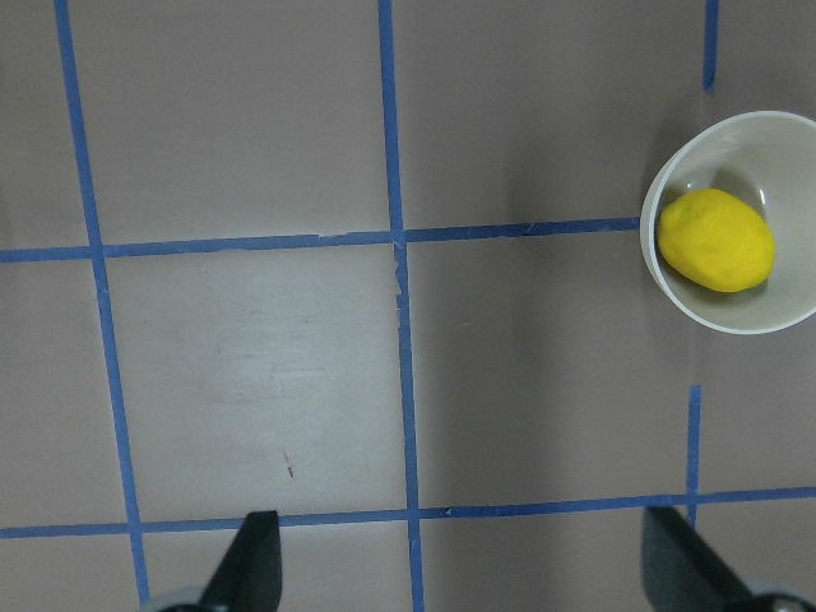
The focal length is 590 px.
the bowl seen at (793, 306) alignment move from the gripper axis:
26 centimeters to the right, then 3 centimeters up
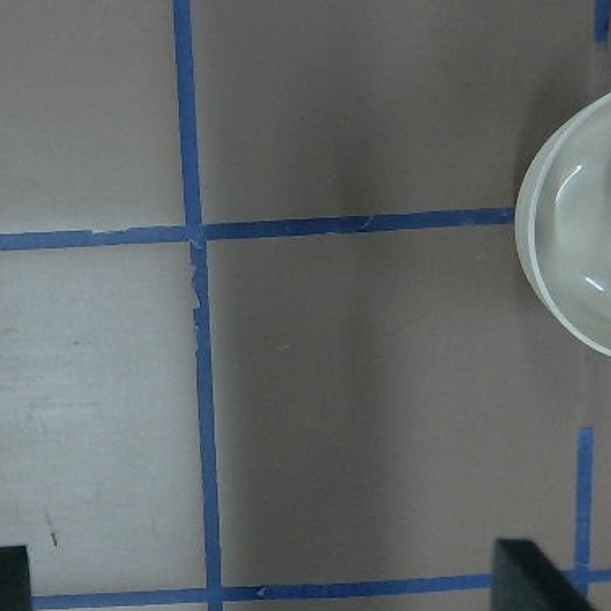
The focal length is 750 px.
the bowl seen at (585, 246) alignment move from the gripper axis:
22 centimeters to the right, then 5 centimeters up
